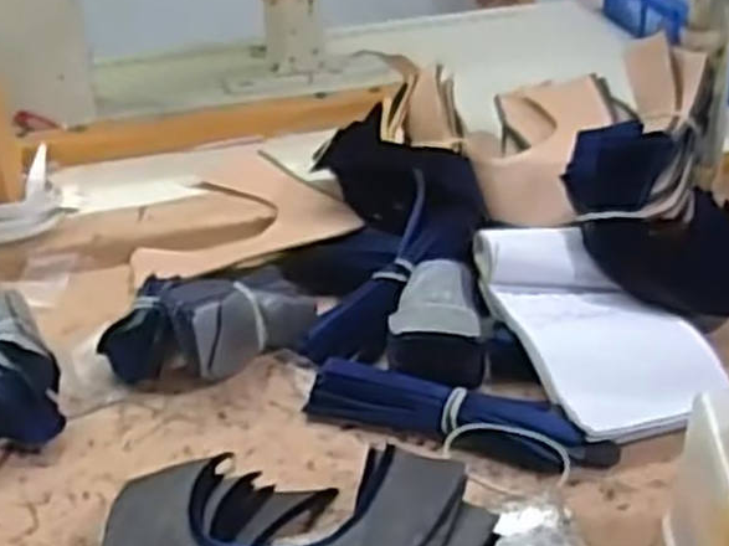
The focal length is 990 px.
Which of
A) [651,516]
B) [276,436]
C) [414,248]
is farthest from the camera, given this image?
[414,248]

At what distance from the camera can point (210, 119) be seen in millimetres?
1118

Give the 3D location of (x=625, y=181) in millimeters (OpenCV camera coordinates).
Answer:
(219, -76, 834)

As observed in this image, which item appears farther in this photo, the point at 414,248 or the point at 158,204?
the point at 158,204

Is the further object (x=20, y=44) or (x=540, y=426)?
(x=20, y=44)

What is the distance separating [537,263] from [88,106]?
57.0cm

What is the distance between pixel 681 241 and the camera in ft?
2.821

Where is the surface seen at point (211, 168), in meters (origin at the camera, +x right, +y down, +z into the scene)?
(-0.160, -0.110, 1.035)

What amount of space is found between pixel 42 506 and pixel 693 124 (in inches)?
26.03

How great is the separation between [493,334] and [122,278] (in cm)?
35.0

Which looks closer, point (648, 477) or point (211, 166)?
point (648, 477)

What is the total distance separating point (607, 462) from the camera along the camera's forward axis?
687mm

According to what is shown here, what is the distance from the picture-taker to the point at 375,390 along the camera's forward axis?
73.0 centimetres

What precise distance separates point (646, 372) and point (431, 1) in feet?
6.127

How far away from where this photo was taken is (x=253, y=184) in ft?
3.292

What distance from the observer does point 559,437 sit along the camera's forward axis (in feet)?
2.253

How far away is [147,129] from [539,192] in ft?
1.515

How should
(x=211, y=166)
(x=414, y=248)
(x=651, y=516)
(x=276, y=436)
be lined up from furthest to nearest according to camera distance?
(x=211, y=166) > (x=414, y=248) > (x=276, y=436) > (x=651, y=516)

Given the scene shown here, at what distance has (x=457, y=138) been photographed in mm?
966

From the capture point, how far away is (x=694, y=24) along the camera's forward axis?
0.949m

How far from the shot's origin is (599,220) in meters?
0.823

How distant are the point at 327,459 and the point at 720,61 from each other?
0.549 meters

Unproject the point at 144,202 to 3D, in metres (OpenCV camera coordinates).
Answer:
(-0.220, -0.070, 0.988)
